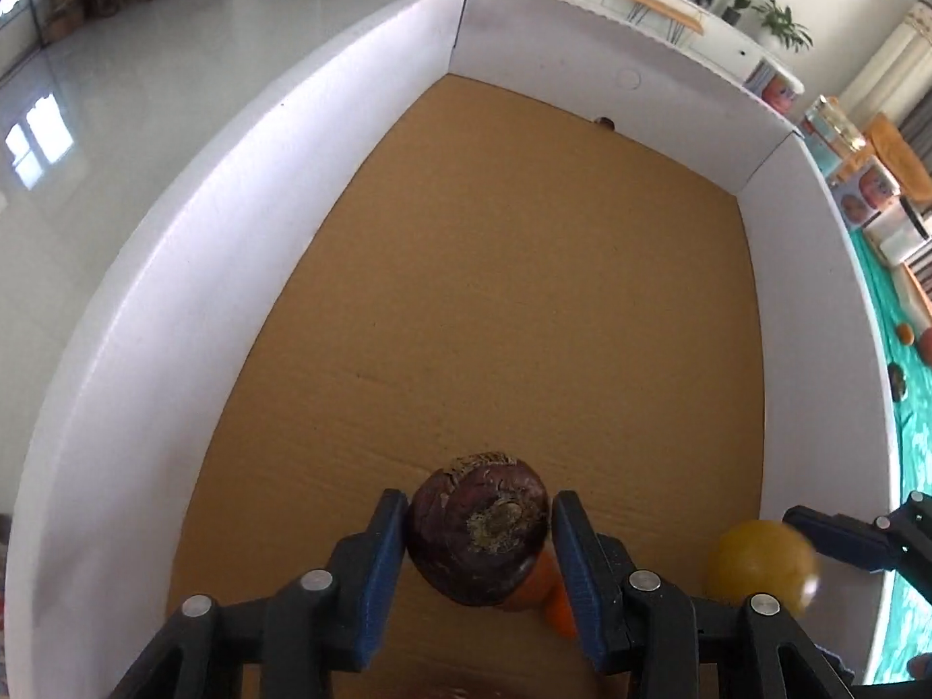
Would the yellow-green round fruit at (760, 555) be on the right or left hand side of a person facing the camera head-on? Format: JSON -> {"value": "left"}
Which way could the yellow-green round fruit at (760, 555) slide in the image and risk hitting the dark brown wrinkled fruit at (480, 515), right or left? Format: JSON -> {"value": "left"}
